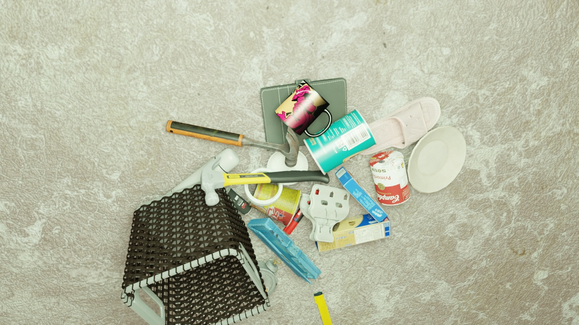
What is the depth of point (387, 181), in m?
1.03
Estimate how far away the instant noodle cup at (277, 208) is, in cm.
105.8
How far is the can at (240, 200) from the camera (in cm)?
107.3
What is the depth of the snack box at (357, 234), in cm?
113.9
